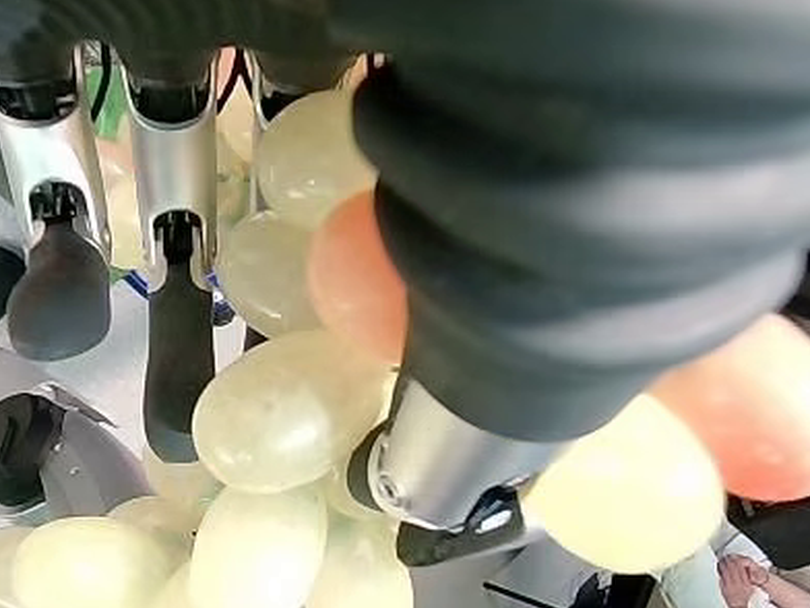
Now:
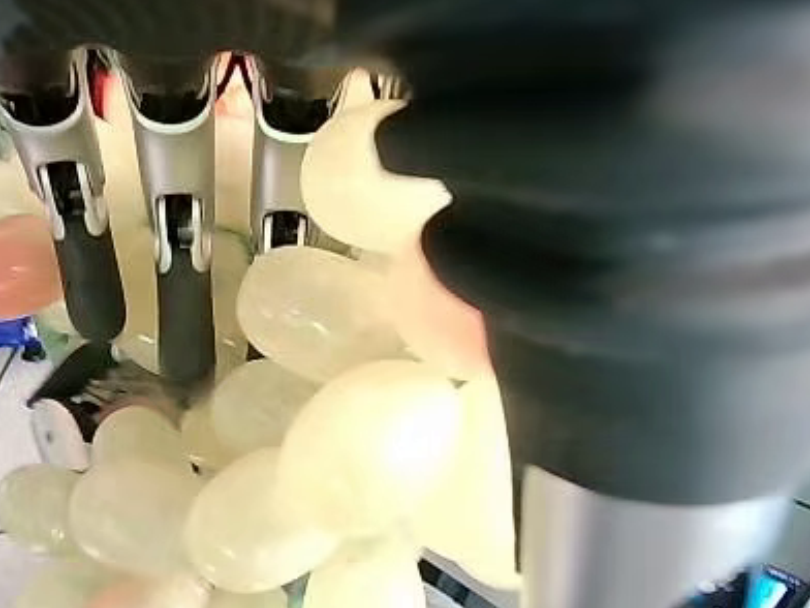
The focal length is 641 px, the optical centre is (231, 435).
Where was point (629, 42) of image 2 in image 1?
on the gripper
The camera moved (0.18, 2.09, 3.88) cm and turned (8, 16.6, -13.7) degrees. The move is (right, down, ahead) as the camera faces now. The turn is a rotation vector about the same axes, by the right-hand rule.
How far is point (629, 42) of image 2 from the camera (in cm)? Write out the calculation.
Match in image 1: it moves with the camera, so can't triangulate
Estimated depth ≈ 4.2 cm
